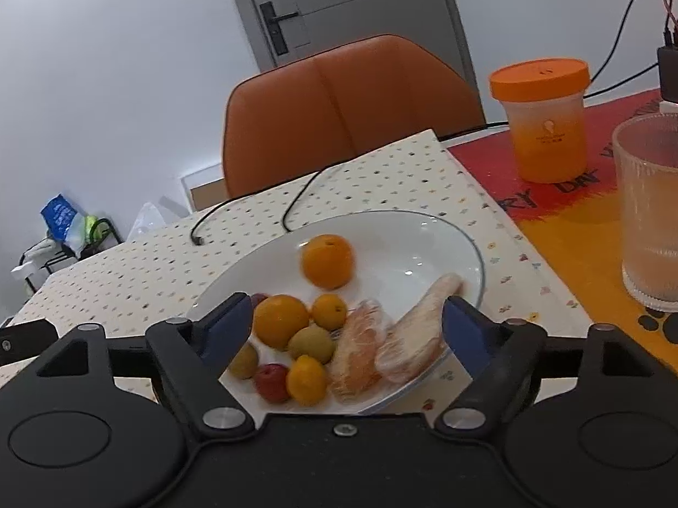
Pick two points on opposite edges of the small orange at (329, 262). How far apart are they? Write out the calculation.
Actual size ≈ 3.9 cm
Endpoints: (301, 262), (353, 262)
Size in pixels = 353 - 301 = 52 px
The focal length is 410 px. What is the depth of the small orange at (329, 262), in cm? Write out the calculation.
Distance = focal length · actual size / size in pixels = 410 · 3.9 / 52 = 30.8 cm
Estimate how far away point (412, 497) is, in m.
0.041
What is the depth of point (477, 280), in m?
0.214
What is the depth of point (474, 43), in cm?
153.7
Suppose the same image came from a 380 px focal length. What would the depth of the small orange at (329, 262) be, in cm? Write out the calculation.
Distance = focal length · actual size / size in pixels = 380 · 3.9 / 52 = 28.5 cm
